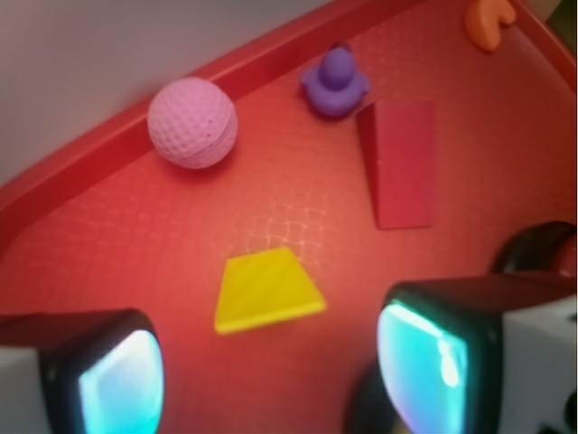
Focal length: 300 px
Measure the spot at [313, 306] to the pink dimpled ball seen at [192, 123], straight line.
8.2 centimetres.
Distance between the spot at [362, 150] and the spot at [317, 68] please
4.8 centimetres.
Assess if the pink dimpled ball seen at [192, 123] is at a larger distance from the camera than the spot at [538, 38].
No.
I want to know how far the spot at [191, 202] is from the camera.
14.5 centimetres.
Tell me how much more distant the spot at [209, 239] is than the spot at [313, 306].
6.3 centimetres.
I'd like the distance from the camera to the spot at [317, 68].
15.0 centimetres.
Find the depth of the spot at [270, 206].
14.5 centimetres.
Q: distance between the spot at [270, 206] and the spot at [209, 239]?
3.3 centimetres.
